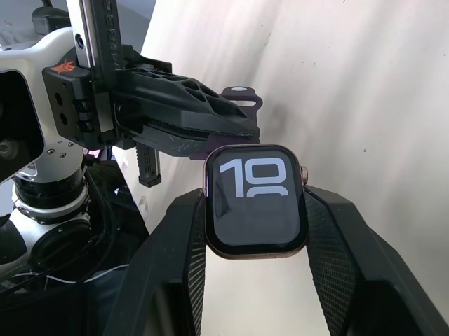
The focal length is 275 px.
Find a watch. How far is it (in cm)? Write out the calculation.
Position in the image: (255, 201)
Edges: (254, 145), (257, 258)
Size in the image = sqrt((257 - 254)^2 + (258 - 145)^2) = 113 px
True size: about 4.0 cm
Depth = focal length * true size / size in the image = 275 * 4.0 / 113 = 9.7 cm
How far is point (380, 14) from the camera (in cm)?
13.3
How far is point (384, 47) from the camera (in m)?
0.127
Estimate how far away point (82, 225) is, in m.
0.311
